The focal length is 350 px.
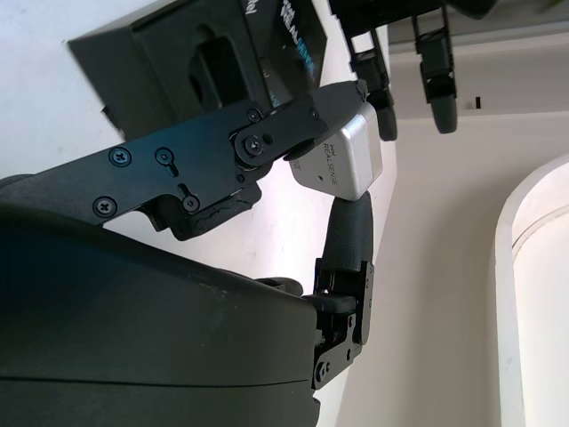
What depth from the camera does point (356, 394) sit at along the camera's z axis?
859 millimetres

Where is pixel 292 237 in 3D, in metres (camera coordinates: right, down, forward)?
(0.001, 0.024, 0.373)

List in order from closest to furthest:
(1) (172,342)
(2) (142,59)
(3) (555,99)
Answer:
1. (1) (172,342)
2. (2) (142,59)
3. (3) (555,99)

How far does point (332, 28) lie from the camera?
42.5 cm

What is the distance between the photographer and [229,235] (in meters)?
0.263

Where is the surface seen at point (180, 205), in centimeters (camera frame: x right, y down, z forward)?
(-2.6, -0.2, 8.0)

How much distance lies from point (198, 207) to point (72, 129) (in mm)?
104

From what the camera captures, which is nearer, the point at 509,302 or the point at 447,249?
the point at 509,302

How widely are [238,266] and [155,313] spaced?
22.1 cm

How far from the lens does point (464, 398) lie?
82.9 centimetres

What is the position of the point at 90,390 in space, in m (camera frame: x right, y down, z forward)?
(-0.029, 0.026, 0.050)

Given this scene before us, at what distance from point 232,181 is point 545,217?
132.6 cm

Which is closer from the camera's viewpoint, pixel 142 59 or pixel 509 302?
pixel 142 59

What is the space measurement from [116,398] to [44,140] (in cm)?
12.5

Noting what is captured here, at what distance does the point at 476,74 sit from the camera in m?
1.876

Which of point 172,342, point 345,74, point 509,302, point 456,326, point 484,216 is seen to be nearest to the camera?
point 172,342

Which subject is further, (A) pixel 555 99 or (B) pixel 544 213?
(A) pixel 555 99

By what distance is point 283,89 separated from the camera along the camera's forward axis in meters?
0.241

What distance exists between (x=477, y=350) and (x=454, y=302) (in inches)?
5.95

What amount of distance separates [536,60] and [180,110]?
222.9cm

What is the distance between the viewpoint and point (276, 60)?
9.01 inches

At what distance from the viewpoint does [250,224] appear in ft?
0.949

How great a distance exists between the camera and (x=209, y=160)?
0.274 feet
